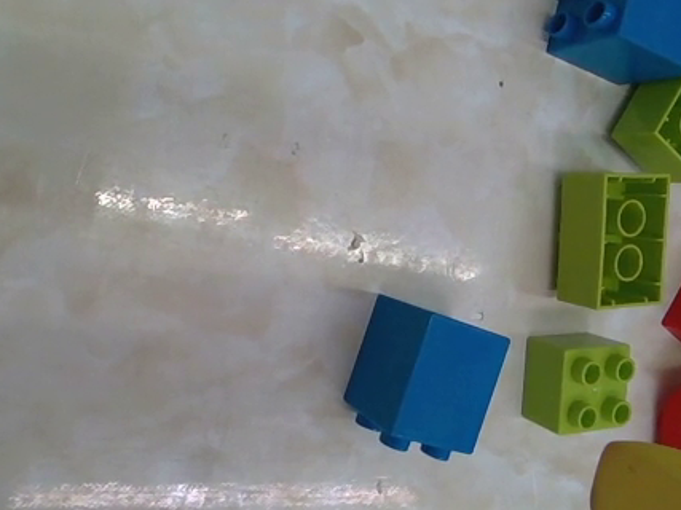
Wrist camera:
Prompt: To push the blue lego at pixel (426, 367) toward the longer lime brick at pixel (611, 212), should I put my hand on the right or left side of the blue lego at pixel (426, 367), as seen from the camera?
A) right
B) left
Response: B) left

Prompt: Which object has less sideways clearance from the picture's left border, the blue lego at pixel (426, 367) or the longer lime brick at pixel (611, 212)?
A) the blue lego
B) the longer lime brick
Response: A) the blue lego

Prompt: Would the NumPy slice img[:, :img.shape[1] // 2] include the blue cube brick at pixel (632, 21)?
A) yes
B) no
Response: B) no

